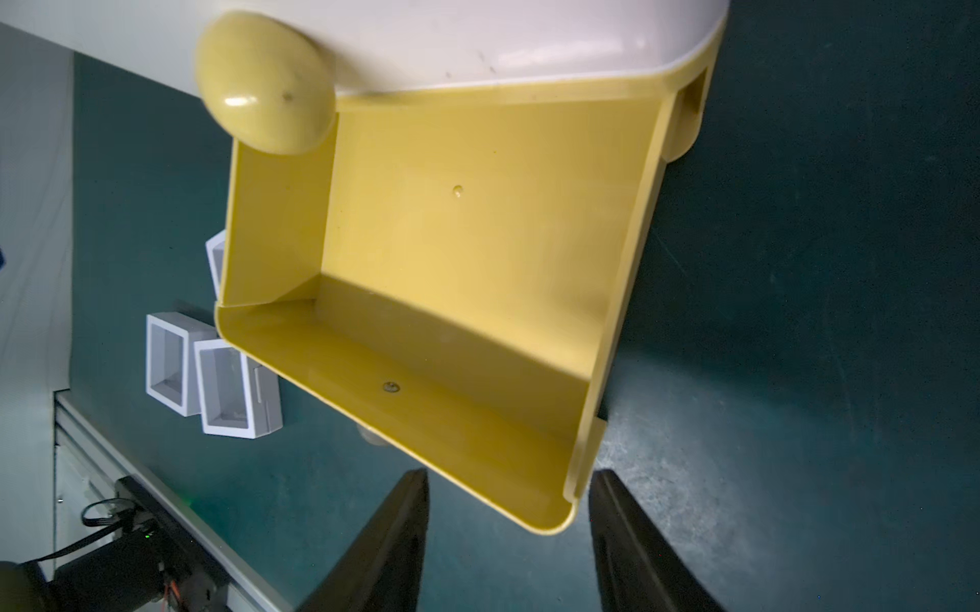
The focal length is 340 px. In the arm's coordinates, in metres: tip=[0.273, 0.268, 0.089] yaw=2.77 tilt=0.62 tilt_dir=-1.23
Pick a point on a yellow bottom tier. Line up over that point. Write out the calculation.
Yellow bottom tier: pixel (450, 238)
Going straight down, the gripper lands at: (575, 415)
Error right in the image ≈ -0.064 m
Error up in the image ≈ 0.080 m
Image right, in the arm's axes = (cos(yaw), sin(yaw)) = (cos(2.77), sin(2.77)) = (-0.932, 0.363)
Image up, in the arm's axes = (-sin(yaw), cos(yaw)) = (-0.363, -0.932)
Move = error right × image right + error up × image up = -0.064 × (-0.932, 0.363) + 0.080 × (-0.363, -0.932) = (0.031, -0.098) m
New position = tip + move = (0.273, 0.268) + (0.031, -0.098) = (0.304, 0.170) m
Distance to move = √(0.031² + (-0.098)²) = 0.103 m
Lined up already (within 0.02 m)? 0.103 ≥ 0.02, so no
